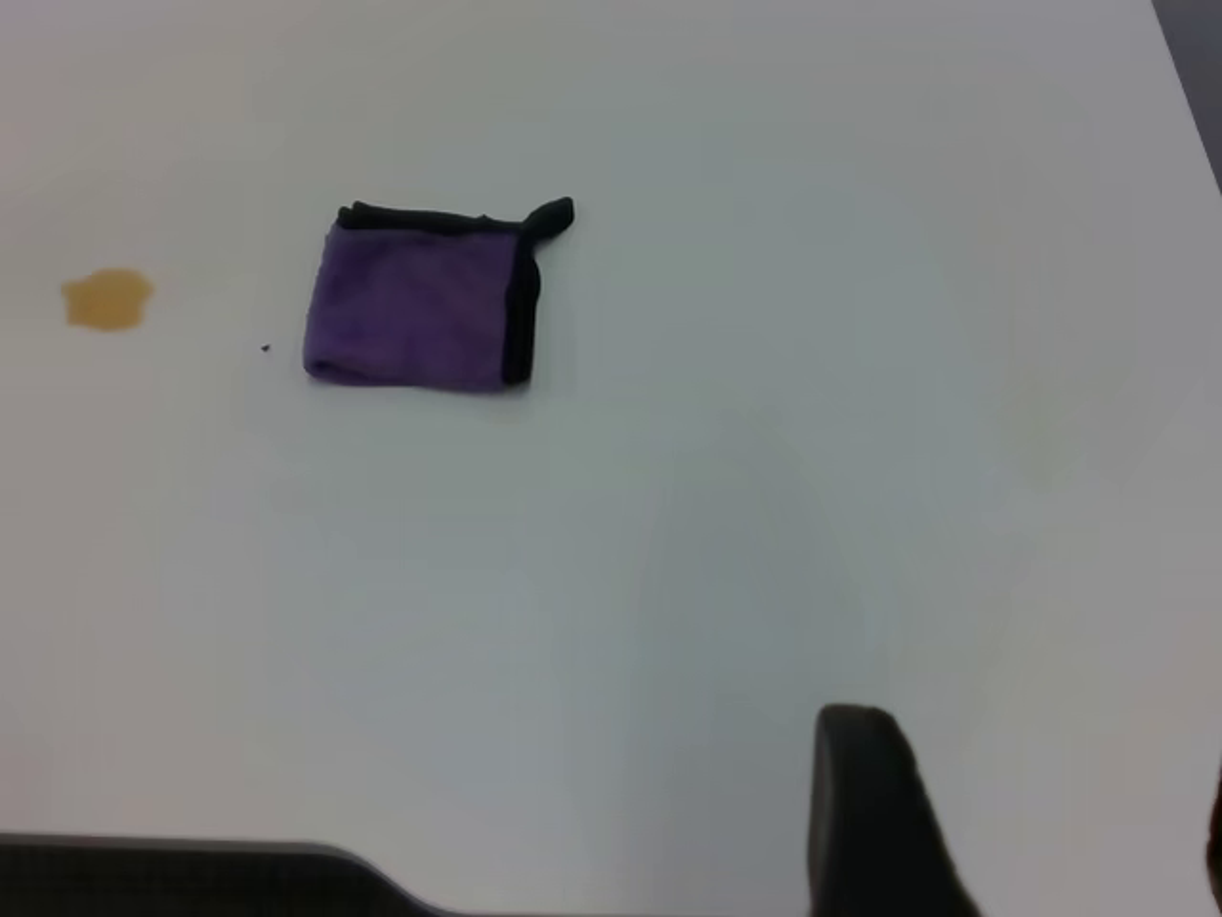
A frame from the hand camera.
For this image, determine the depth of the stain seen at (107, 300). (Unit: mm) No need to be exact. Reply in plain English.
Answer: The stain seen at (107, 300) has a depth from the camera of 597 millimeters.
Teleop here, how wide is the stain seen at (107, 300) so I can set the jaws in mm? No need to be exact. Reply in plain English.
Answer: The width of the stain seen at (107, 300) is 41 millimeters.
